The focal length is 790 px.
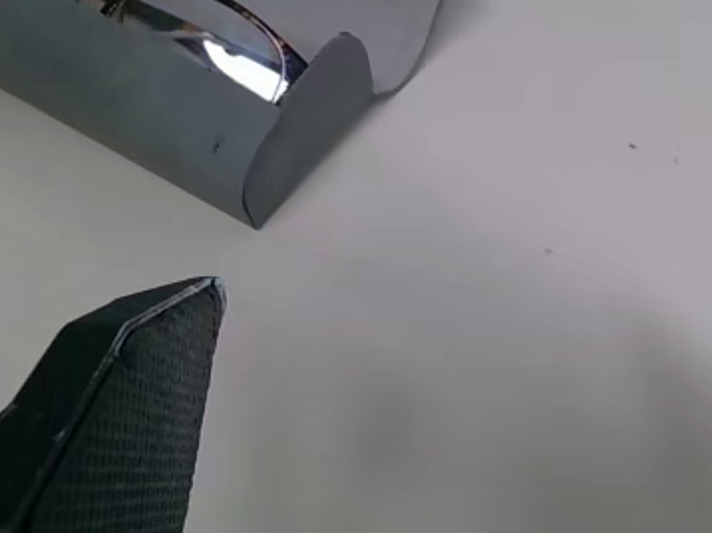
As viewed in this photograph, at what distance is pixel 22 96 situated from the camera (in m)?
0.22

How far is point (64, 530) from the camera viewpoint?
2.50 inches

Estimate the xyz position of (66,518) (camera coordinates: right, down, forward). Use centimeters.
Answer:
(-2.3, 2.0, 6.4)

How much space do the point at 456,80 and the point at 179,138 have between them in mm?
94

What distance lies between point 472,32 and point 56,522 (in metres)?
0.23

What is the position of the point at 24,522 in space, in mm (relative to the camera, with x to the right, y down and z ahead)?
(-24, 19, 59)

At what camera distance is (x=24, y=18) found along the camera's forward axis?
0.21m

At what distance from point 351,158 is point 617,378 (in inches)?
3.97

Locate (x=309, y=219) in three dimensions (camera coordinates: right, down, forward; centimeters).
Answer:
(-1.2, -1.2, 20.9)

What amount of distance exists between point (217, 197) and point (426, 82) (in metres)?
0.08

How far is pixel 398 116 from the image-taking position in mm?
236

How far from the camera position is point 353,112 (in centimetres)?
23.0

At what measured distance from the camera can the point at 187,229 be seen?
0.20 metres

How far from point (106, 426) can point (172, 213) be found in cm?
14.3

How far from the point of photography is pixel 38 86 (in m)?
0.21

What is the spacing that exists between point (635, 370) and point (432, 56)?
13.4 centimetres

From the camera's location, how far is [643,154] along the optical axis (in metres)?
0.23

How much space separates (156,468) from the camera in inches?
3.14
